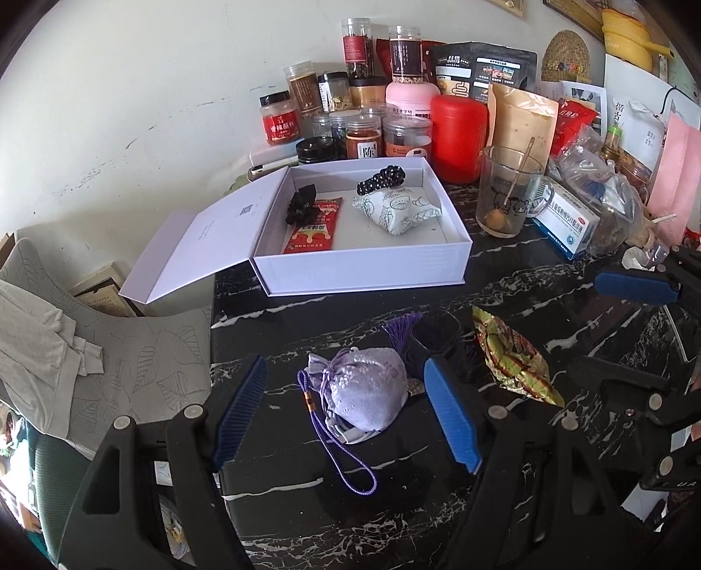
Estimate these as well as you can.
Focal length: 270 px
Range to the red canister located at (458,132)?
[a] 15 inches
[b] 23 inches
[a] 15 inches
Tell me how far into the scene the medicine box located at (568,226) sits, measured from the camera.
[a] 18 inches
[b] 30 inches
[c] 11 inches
[c] 11 inches
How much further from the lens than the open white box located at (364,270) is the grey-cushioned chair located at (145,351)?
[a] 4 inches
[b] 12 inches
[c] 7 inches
[b] 12 inches
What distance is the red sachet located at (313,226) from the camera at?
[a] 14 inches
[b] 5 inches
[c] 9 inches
[a] 14 inches
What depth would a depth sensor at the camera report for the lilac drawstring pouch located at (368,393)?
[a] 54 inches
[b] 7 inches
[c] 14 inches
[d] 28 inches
[b] 7 inches
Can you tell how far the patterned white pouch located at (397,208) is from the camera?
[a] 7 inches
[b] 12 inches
[b] 12 inches
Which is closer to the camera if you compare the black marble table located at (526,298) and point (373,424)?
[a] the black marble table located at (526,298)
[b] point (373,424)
[b] point (373,424)
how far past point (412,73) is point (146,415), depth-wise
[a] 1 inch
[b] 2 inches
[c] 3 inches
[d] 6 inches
[c] 3 inches
